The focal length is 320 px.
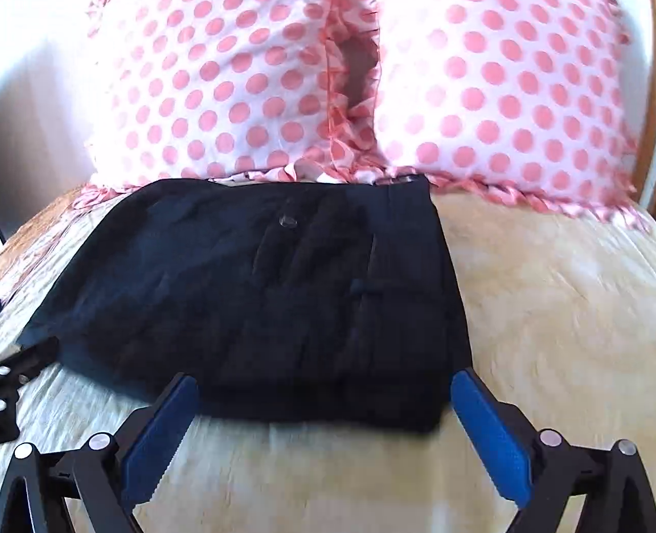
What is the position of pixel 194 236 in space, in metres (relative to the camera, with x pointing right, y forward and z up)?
(-0.106, 0.237, 0.025)

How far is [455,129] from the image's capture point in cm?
31.2

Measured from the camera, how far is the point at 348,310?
0.16 meters

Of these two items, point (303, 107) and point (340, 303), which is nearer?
point (340, 303)

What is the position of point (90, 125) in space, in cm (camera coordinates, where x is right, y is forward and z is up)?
(-51.0, 49.1, 31.5)

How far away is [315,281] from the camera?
182 mm

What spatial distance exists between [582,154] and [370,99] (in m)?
0.28

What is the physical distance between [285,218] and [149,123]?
0.30 metres

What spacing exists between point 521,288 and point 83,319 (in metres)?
0.33

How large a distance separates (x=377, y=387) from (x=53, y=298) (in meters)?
0.27

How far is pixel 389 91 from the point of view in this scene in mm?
347

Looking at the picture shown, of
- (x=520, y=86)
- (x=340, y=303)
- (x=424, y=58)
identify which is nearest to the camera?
(x=340, y=303)

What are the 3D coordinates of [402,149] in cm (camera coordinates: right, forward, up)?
(8.8, 35.1, 14.0)

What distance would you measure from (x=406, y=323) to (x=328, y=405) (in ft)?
0.17

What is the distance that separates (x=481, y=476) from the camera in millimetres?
110

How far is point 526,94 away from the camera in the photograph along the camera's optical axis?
262 mm

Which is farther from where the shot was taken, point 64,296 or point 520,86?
point 520,86

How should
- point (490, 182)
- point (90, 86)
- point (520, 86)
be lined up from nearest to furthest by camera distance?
point (520, 86), point (490, 182), point (90, 86)

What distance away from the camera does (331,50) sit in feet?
1.15

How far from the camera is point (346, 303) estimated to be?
0.540 feet

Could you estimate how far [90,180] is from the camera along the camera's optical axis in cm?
47.9

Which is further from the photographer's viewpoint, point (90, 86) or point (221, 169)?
point (90, 86)

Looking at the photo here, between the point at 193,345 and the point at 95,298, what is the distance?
0.385 ft
